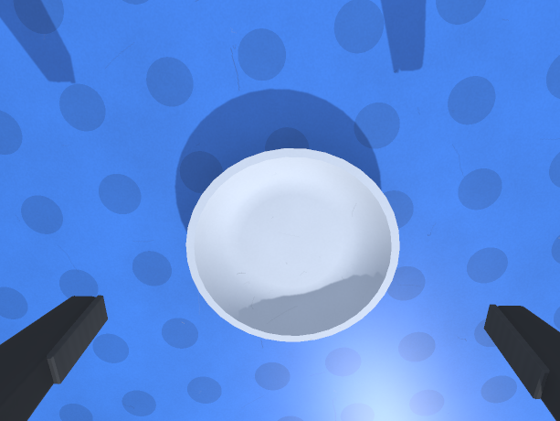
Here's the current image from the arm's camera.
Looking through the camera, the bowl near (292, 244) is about 15.1 centimetres away.
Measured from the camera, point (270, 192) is 14.4 centimetres away.
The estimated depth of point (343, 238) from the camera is 14.9 centimetres.
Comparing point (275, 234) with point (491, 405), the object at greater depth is point (491, 405).
